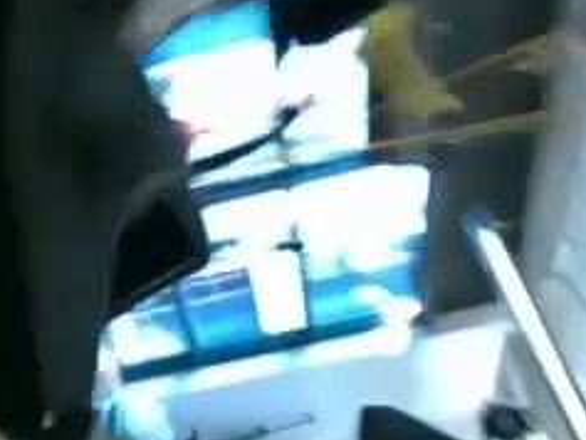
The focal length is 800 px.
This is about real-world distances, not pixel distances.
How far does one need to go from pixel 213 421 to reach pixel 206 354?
0.43 metres

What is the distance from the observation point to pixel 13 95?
138mm

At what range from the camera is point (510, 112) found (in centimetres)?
460.8

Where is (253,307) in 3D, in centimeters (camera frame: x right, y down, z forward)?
(-25.2, 53.8, 490.0)

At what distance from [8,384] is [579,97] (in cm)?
485.8

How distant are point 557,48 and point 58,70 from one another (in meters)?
4.51

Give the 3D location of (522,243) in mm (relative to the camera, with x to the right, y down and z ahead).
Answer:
(1376, 161, 5210)

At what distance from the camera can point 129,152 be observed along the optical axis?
15.8cm

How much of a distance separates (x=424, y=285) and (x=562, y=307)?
2.826 feet

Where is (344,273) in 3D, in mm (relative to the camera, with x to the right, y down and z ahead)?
(294, 330, 4969)

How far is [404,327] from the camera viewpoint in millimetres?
5192

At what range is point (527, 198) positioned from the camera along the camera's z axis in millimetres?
5055

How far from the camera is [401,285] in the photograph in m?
5.08

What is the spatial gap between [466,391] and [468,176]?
147.6cm

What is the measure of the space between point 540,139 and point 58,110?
484.8 cm

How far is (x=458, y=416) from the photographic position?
17.681ft

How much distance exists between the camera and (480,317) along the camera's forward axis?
5.33 meters

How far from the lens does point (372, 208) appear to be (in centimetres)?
475.3
